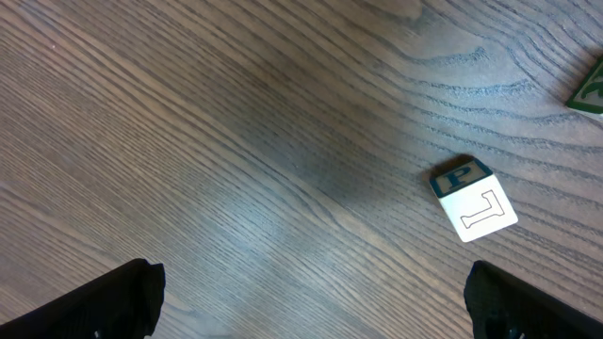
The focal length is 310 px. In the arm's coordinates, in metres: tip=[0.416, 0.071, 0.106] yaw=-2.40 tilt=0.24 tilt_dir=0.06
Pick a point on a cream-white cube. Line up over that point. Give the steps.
Cream-white cube: pixel (467, 189)
Where the gripper would land: (332, 171)
Offset right in the picture ≈ 0.073 m
Offset up in the picture ≈ 0.005 m (measured parallel to the ground, though from here the point appears below the landing spot)
Picture right, in the arm's axes = (cos(yaw), sin(yaw)) = (cos(-2.40), sin(-2.40)) = (-0.737, -0.675)
Picture up, in the arm's axes = (-sin(yaw), cos(yaw)) = (0.675, -0.737)
Move = offset right × picture right + offset up × picture up = 0.073 × (-0.737, -0.675) + 0.005 × (0.675, -0.737) = (-0.050, -0.053) m
New position = tip + move = (0.416, 0.071) + (-0.050, -0.053) = (0.366, 0.018) m
Length of the move = √((-0.050)² + (-0.053)²) = 0.073 m
Already lined up (within 0.02 m)? 0.073 ≥ 0.02, so no
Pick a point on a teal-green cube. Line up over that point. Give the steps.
Teal-green cube: pixel (585, 102)
Where the gripper would land: (332, 171)
Offset right in the picture ≈ 0.122 m
Offset up in the picture ≈ 0.050 m
Picture right, in the arm's axes = (cos(yaw), sin(yaw)) = (cos(-2.40), sin(-2.40)) = (-0.737, -0.675)
Picture up, in the arm's axes = (-sin(yaw), cos(yaw)) = (0.675, -0.737)
Move = offset right × picture right + offset up × picture up = 0.122 × (-0.737, -0.675) + 0.050 × (0.675, -0.737) = (-0.056, -0.119) m
New position = tip + move = (0.416, 0.071) + (-0.056, -0.119) = (0.360, -0.048) m
Length of the move = √((-0.056)² + (-0.119)²) = 0.132 m
Already lined up (within 0.02 m)? 0.132 ≥ 0.02, so no
